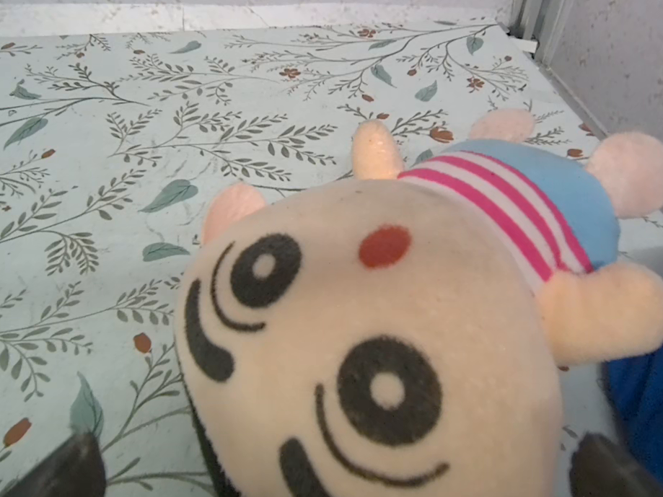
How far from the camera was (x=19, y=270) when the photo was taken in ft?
0.786

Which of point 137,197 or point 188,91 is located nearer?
point 137,197

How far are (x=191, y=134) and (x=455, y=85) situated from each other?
20.3cm

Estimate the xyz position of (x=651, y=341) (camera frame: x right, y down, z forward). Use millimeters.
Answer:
(99, 26, 152)

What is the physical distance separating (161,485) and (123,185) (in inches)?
6.32

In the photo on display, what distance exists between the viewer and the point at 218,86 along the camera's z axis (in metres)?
0.353

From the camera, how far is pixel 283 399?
0.117m

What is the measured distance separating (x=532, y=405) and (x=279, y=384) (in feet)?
0.194

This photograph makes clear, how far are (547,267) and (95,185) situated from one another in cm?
24.2

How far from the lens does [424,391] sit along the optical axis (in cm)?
10.9

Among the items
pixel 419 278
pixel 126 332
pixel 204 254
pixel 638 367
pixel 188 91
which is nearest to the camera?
pixel 419 278

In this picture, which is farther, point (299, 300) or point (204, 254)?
point (204, 254)

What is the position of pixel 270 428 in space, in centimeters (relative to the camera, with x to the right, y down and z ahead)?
(-1.4, 3.8, 11.8)

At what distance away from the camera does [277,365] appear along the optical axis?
0.393 feet

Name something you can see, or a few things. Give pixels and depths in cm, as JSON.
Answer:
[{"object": "plush toy", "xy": [327, 350], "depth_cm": 11.6}]

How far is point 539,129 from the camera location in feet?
1.071

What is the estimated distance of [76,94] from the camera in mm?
338

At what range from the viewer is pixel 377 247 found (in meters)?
0.123
